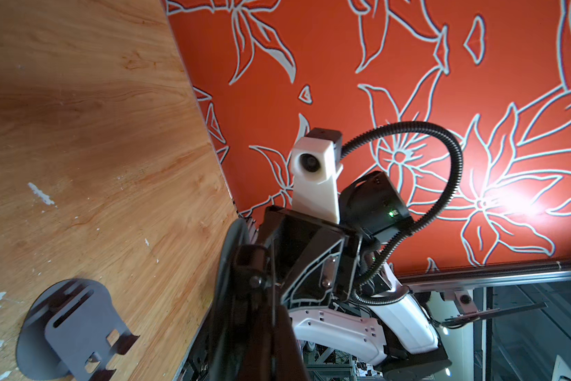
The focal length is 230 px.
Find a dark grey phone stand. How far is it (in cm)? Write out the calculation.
Position in the image: (71, 320)
Endpoints: (31, 307), (109, 360)
Span in pixels = √((109 - 31)² + (360 - 307)²) = 94 px
True span ≈ 9.1 cm
Distance from the camera = focal length · true span / span in pixels = 230 · 9.1 / 94 = 22.3 cm
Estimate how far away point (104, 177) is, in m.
0.303
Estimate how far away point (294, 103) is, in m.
0.605
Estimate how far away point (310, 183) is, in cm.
22.4
